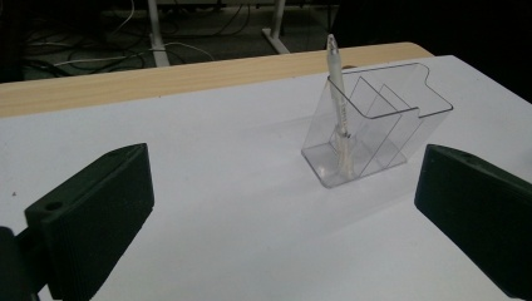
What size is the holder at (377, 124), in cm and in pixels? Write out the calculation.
Actual span ≈ 14.8 cm
Opposite edges: (303, 140), (439, 94)
Span in the image = sqrt((439 - 303)^2 + (140 - 94)^2) = 144 px
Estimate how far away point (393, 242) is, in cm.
25.9
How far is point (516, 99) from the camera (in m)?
0.484
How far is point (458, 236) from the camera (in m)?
0.081
